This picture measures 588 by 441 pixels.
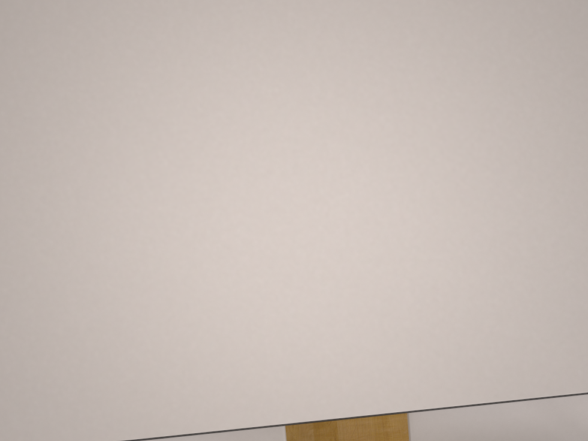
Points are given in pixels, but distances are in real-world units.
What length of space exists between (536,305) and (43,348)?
0.52 m

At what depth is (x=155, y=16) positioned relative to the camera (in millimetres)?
576

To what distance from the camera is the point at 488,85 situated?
59 centimetres

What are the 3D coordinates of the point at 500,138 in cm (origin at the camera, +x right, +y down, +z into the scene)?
(23, -9, 58)

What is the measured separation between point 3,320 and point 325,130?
1.29 feet

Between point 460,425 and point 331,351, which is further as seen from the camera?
point 460,425

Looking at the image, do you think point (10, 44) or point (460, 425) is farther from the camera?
point (460, 425)

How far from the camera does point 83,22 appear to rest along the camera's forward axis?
22.6 inches

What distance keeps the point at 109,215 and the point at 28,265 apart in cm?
10

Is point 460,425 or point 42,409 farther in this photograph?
point 460,425

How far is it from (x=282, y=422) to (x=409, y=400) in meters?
0.14

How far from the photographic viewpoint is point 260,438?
80 cm

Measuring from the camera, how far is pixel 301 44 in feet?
1.90

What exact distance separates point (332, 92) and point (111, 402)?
403 mm

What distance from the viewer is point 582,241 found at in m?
0.58

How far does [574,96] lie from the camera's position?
0.59 m

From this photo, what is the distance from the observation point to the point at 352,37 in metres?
0.58

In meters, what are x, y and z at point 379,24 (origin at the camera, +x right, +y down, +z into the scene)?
(0.09, -0.22, 0.58)

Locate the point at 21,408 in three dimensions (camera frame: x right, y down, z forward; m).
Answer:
(-0.28, 0.19, 0.55)

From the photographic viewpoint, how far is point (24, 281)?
558 millimetres

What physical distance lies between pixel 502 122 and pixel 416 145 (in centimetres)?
10
